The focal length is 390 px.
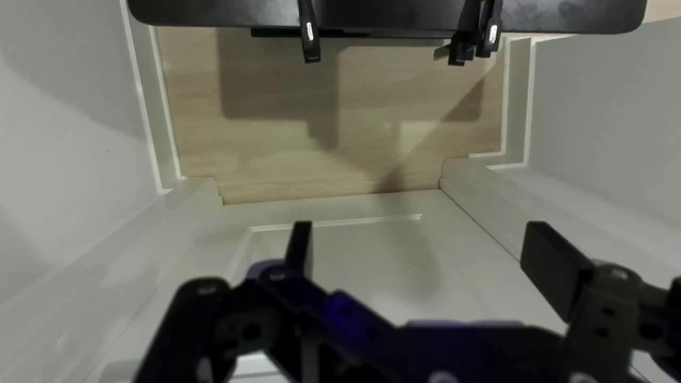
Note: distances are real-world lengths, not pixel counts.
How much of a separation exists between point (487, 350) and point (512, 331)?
1.2cm

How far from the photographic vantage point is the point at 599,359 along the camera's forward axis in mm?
74

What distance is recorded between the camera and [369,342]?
3.22 inches

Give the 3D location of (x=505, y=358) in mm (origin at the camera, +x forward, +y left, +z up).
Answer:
(85, -35, -36)

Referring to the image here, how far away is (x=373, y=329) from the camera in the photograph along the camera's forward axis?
8.7 cm

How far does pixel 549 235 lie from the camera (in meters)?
0.140

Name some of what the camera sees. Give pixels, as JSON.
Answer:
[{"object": "wood floor", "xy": [372, 107]}]

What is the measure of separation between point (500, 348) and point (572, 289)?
0.055 meters

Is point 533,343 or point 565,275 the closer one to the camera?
point 533,343

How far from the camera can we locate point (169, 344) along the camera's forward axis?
0.286ft

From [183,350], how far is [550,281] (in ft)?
0.400

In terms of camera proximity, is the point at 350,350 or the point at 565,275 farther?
the point at 565,275

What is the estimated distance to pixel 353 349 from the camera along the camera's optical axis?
0.080 metres

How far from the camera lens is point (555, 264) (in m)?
0.137

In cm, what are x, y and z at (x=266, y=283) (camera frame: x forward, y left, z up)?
(11.1, 2.2, -2.6)

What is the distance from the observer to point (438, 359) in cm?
7.7

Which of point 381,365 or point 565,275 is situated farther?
point 565,275
